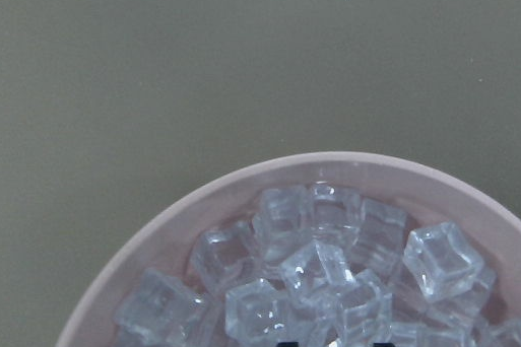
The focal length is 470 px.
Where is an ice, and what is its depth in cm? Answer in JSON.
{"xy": [443, 262], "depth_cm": 18.6}
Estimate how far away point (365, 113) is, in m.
0.27
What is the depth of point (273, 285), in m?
0.20
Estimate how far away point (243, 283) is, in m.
0.20
